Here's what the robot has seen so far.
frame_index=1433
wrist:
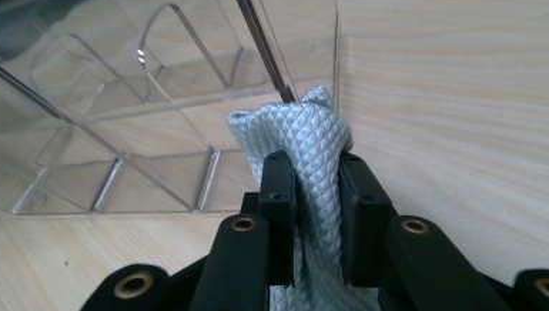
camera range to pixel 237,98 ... 0.228 meters
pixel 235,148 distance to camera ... 0.199 meters
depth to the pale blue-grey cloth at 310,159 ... 0.089 meters
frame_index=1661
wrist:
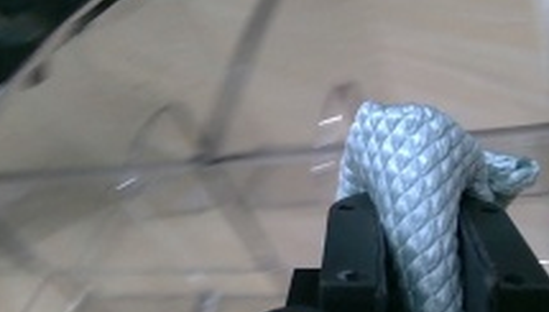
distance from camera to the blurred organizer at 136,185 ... 0.356 meters
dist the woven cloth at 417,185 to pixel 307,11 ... 0.387 meters
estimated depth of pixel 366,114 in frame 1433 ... 0.179 meters
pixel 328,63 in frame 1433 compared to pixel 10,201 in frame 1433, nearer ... Pixel 328,63 in frame 1433
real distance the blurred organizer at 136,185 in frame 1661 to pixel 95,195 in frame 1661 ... 0.028 meters
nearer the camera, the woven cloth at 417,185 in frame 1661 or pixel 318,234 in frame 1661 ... The woven cloth at 417,185 in frame 1661
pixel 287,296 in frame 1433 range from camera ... 0.084 meters
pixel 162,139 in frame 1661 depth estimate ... 0.386 meters
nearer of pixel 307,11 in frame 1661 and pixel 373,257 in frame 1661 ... Pixel 373,257 in frame 1661
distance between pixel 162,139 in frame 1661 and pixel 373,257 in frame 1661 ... 0.322 meters
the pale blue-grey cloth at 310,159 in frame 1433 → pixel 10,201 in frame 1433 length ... 0.275 meters
